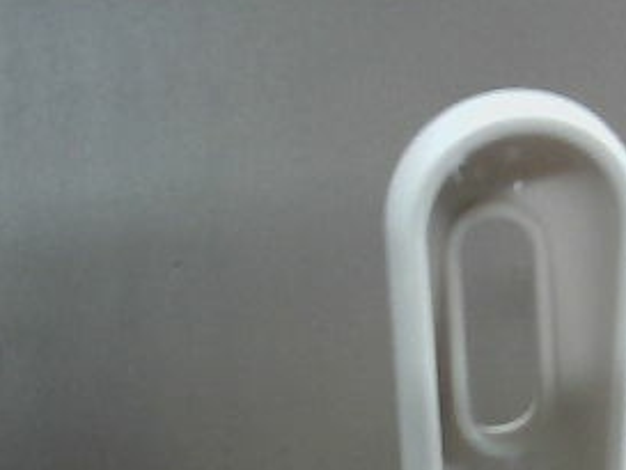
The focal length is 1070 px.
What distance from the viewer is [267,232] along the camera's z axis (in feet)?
0.786

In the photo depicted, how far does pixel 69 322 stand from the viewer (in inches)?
9.39

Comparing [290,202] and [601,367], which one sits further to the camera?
[290,202]

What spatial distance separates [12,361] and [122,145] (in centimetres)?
5.2

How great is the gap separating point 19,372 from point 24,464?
2.0cm

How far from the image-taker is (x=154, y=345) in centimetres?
23.8

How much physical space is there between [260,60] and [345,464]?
9.1 centimetres

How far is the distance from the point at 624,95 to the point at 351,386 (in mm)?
91

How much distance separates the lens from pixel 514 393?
0.234m

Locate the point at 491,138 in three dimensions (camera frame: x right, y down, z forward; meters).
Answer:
(0.022, -0.012, 0.131)

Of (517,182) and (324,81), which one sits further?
(324,81)

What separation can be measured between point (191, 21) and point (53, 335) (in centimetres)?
7.4

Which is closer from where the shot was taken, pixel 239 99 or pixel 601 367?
pixel 601 367

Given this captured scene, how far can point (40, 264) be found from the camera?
23.9 cm

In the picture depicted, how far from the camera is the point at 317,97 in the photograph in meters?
0.240

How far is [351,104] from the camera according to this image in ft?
0.789

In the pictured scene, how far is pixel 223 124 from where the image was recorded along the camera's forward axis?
24.0 cm

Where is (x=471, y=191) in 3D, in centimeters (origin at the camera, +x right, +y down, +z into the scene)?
(2.1, -0.6, 13.9)

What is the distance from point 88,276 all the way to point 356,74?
0.073 metres

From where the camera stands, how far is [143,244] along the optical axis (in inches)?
9.41

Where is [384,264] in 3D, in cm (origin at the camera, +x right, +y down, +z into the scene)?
(1.6, 0.7, 24.0)
